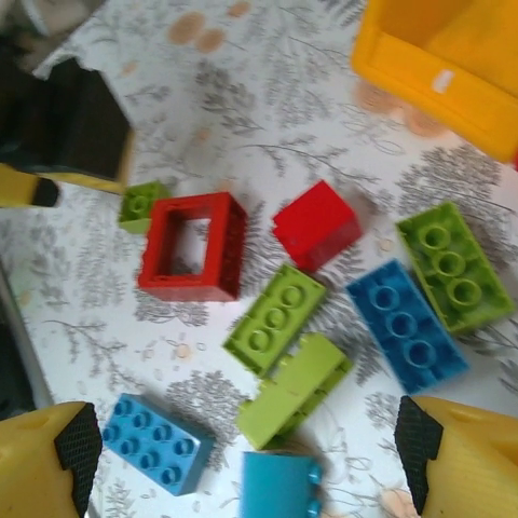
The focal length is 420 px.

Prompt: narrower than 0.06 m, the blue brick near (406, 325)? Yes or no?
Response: yes

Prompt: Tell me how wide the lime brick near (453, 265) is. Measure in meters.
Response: 0.034 m

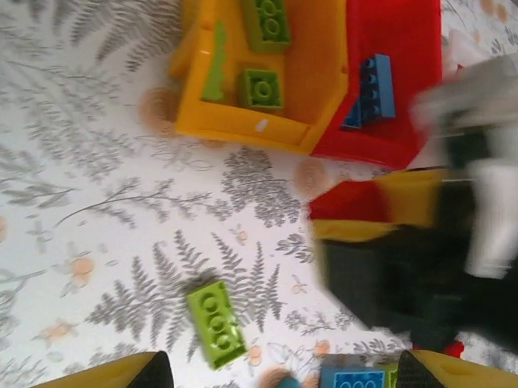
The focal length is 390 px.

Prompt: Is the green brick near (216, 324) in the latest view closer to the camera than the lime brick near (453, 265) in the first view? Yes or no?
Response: no

